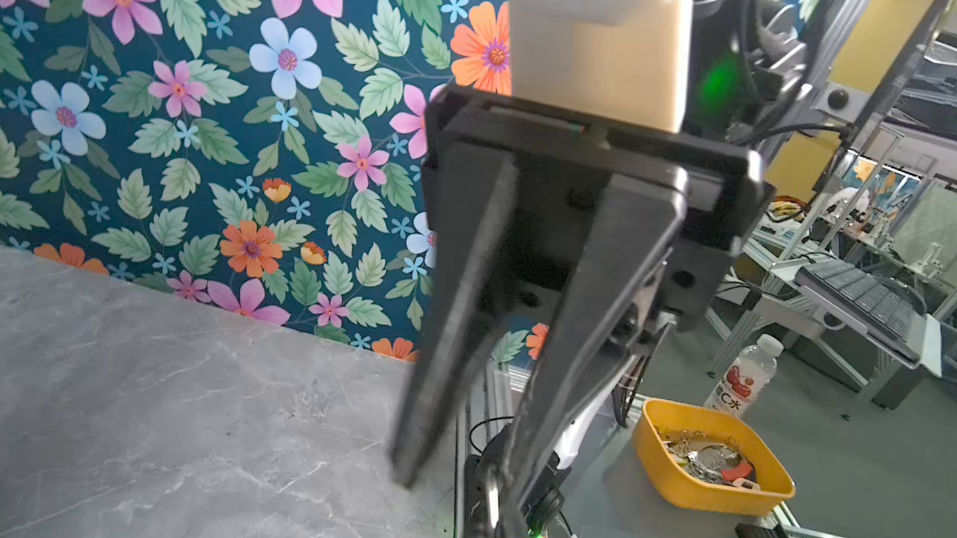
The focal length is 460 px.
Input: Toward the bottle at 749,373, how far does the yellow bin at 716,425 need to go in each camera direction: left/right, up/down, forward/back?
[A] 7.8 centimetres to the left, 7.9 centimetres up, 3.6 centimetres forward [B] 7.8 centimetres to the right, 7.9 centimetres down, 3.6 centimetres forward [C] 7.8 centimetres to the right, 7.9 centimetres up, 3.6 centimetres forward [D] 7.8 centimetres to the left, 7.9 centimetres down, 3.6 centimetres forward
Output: C
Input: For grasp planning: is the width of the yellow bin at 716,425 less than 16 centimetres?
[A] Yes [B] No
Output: B
